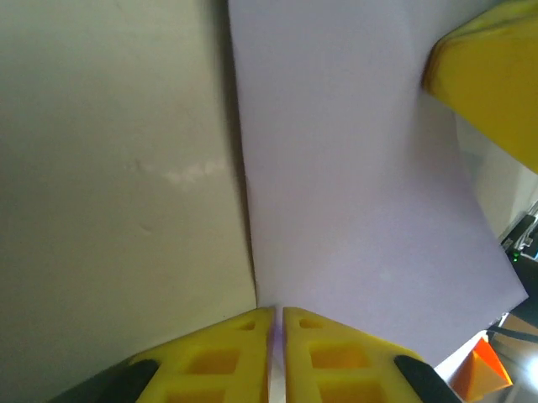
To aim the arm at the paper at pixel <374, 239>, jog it 1.4 inches to the right and 0.4 inches up.
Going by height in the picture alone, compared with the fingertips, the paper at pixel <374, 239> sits higher.
